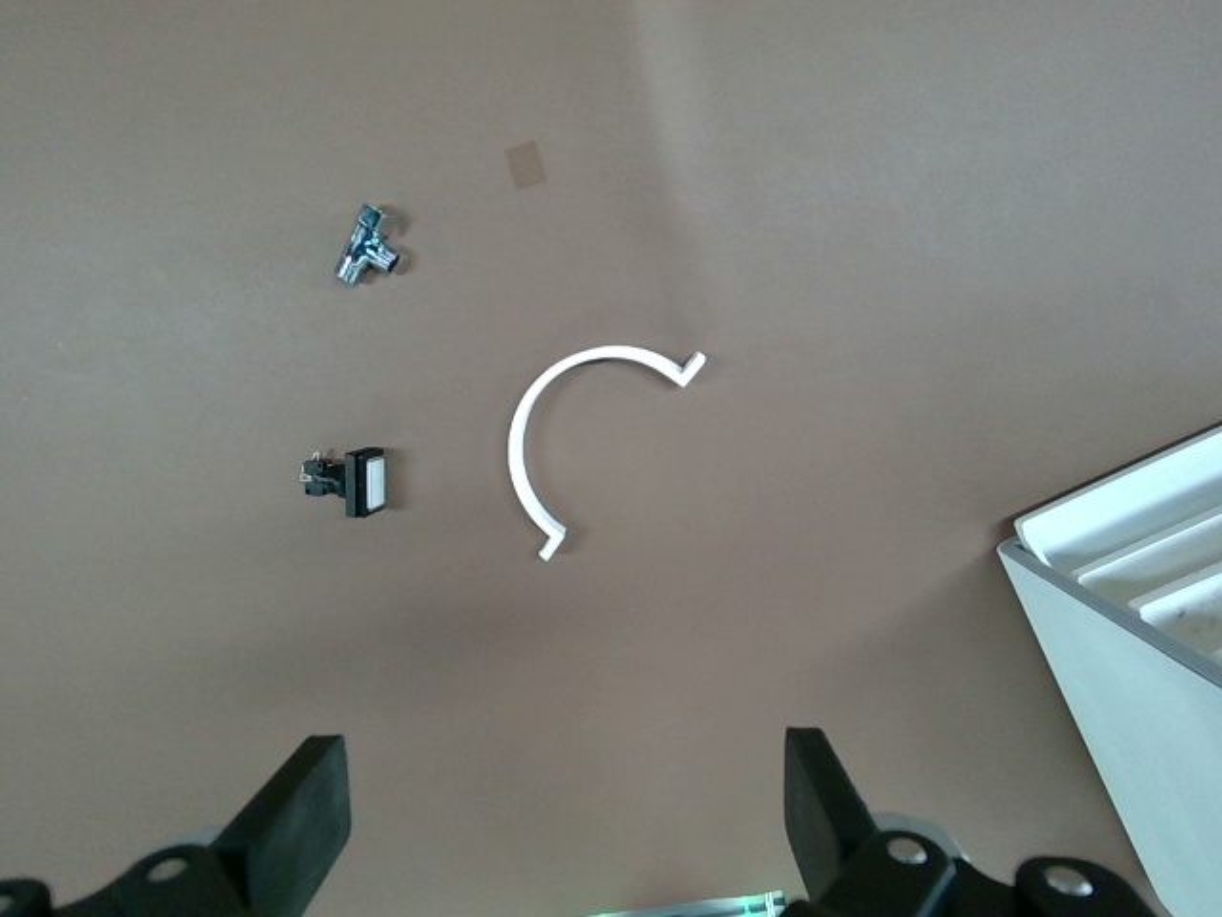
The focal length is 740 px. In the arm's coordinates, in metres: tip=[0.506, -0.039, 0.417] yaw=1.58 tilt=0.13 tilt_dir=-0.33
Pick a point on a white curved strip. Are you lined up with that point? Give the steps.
White curved strip: at (680, 373)
Going straight down, the gripper lands at: (626, 435)
Gap right in the image ≈ 0.042 m
Gap up in the image ≈ 0.048 m
Image right, in the arm's axes = (cos(yaw), sin(yaw)) = (cos(1.58), sin(1.58)) = (-0.009, 1.000)
Image up, in the arm's axes = (-sin(yaw), cos(yaw)) = (-1.000, -0.009)
Move = gap right × image right + gap up × image up = 0.042 × (-0.009, 1.000) + 0.048 × (-1.000, -0.009) = (-0.048, 0.042) m
Goal = tip + move = (0.506, -0.039) + (-0.048, 0.042) = (0.458, 0.003) m
Distance to move = √((-0.048)² + 0.042²) = 0.064 m
Lined up (within 0.02 m)? 0.064 ≥ 0.02, so no
